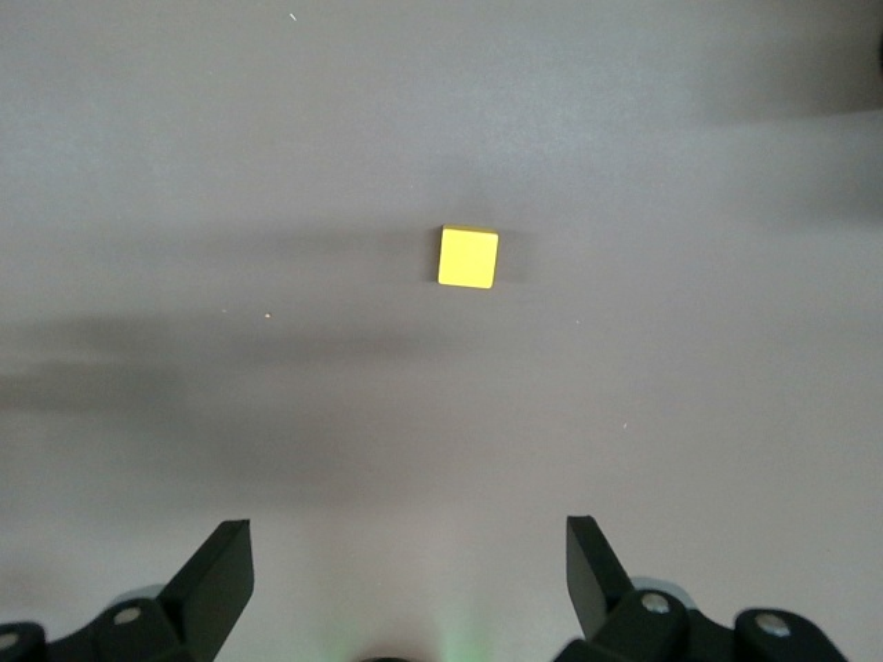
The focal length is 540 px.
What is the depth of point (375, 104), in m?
0.487
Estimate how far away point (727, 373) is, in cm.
55.4
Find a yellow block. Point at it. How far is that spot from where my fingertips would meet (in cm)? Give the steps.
Where the fingertips would meet: at (409, 527), depth ~ 16.4 cm
Yellow block: at (467, 258), depth ~ 48.2 cm
Ahead = object depth - fingertip depth = 48.2 - 16.4 = 31.8 cm
Right of the fingertips ~ 3.1 cm
Down from the fingertips ~ -12.7 cm
Straight-line distance = sqrt(ahead**2 + right**2 + down**2) = sqrt(31.8**2 + 3.1**2 + (-12.7)**2) = 34.4 cm
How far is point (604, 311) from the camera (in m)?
0.538
